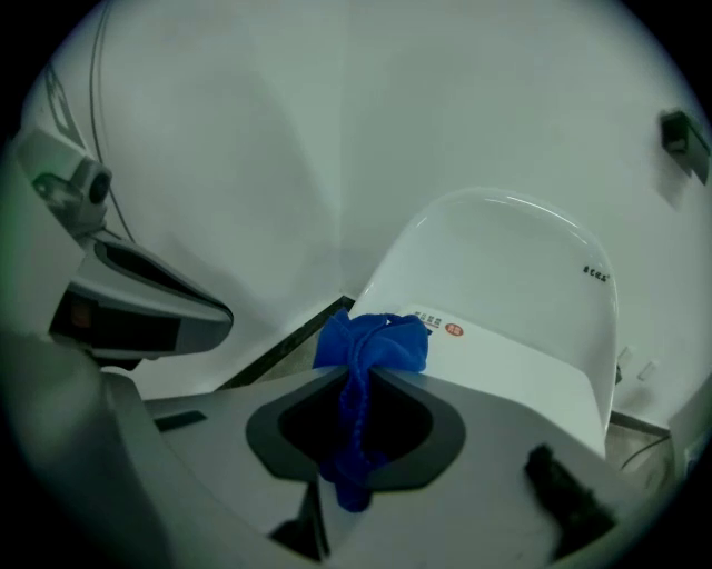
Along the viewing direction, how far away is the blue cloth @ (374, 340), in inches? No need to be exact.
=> Roughly 4 in from the viewpoint.
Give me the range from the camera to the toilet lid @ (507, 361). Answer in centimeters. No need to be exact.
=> Looks like 14 cm.
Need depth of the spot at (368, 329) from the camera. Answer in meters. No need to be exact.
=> Close to 0.12 m.
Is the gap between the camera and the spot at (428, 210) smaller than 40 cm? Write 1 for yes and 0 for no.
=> 1
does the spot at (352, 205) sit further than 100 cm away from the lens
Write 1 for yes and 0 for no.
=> 0
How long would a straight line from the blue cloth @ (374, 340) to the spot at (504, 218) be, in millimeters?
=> It comes to 230 mm.
